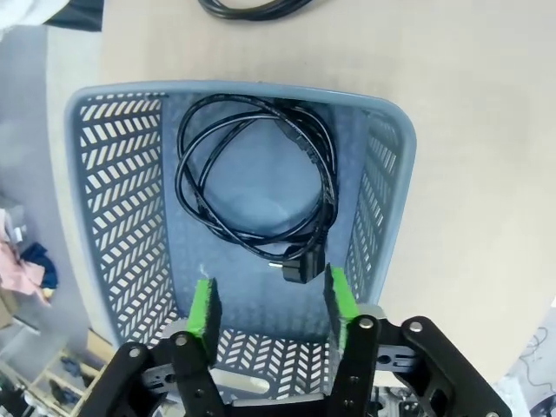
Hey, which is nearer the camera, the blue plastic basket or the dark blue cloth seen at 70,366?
the blue plastic basket
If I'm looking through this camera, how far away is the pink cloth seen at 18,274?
1.688m
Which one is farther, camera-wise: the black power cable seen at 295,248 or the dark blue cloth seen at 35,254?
the dark blue cloth
